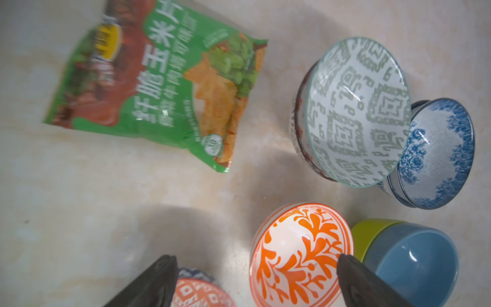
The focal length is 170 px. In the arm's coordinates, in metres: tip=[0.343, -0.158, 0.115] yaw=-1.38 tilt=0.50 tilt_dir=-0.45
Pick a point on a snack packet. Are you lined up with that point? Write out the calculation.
Snack packet: pixel (159, 88)
Spot straight below the gripper: (221, 201)
Offset right in the image ≈ -0.052 m
Offset up in the image ≈ 0.100 m
Image right, in the arm's axes = (cos(yaw), sin(yaw)) = (cos(-1.38), sin(-1.38)) = (0.190, -0.982)
Image up, in the arm's axes = (-sin(yaw), cos(yaw)) = (0.982, 0.190)
Move = offset right · image right + offset up · image up = -0.052 · (0.190, -0.982) + 0.100 · (0.982, 0.190) = (0.088, 0.070) m
Target = tip + move = (0.343, -0.158) + (0.088, 0.070) = (0.431, -0.088) m
Distance to move = √(0.088² + 0.070²) = 0.112 m
Lined up (within 0.02 m)? 0.112 ≥ 0.02, so no
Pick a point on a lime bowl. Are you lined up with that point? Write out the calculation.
Lime bowl: pixel (369, 233)
Spot straight below the gripper: (221, 201)
Offset right in the image ≈ 0.170 m
Offset up in the image ≈ -0.041 m
Image right, in the arm's axes = (cos(yaw), sin(yaw)) = (cos(-1.38), sin(-1.38)) = (0.190, -0.982)
Image up, in the arm's axes = (-sin(yaw), cos(yaw)) = (0.982, 0.190)
Move = offset right · image right + offset up · image up = 0.170 · (0.190, -0.982) + (-0.041) · (0.982, 0.190) = (-0.008, -0.175) m
Target = tip + move = (0.343, -0.158) + (-0.008, -0.175) = (0.335, -0.333) m
Distance to move = √((-0.008)² + (-0.175)²) = 0.175 m
Lined up (within 0.02 m)? 0.175 ≥ 0.02, so no
